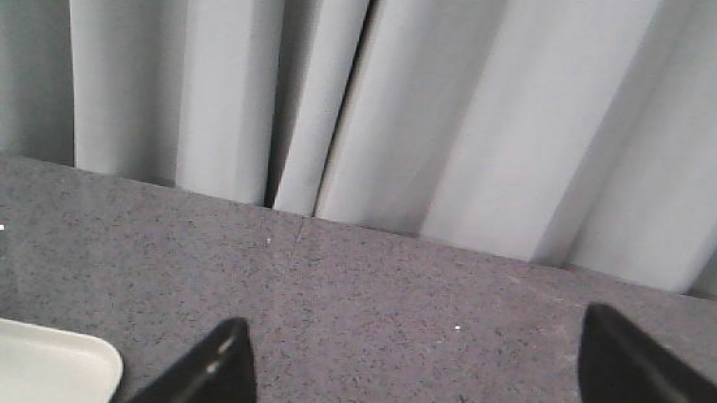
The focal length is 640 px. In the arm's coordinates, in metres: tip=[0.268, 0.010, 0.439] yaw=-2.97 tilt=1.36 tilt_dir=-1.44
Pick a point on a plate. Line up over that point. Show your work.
Plate: pixel (46, 386)
Where the gripper would land: below the picture
Gap right in the picture ≈ -0.204 m
Gap up in the picture ≈ 0.212 m
Picture right, in the arm's axes = (cos(yaw), sin(yaw)) = (cos(-2.97), sin(-2.97)) = (-0.985, -0.171)
Picture up, in the arm's axes = (-sin(yaw), cos(yaw)) = (0.171, -0.985)
Move = gap right * picture right + gap up * picture up = -0.204 * (-0.985, -0.171) + 0.212 * (0.171, -0.985) = (0.237, -0.174) m
Target = tip + move = (0.268, 0.010) + (0.237, -0.174) = (0.505, -0.164) m
Distance to move = sqrt(0.237^2 + (-0.174)^2) = 0.294 m
Lined up already (within 0.02 m)? 0.294 >= 0.02, so no
